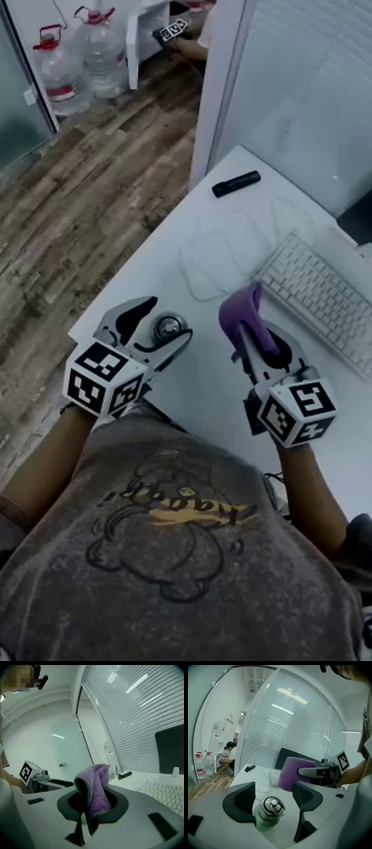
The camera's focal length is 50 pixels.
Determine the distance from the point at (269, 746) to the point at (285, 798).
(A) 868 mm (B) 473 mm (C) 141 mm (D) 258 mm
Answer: B
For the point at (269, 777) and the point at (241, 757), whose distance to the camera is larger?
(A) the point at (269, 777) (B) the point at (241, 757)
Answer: B
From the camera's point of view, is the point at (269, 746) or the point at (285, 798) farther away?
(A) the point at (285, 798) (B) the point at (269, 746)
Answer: B
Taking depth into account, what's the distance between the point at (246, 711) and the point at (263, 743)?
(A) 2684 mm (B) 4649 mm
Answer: A
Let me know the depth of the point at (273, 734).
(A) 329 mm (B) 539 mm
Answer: B
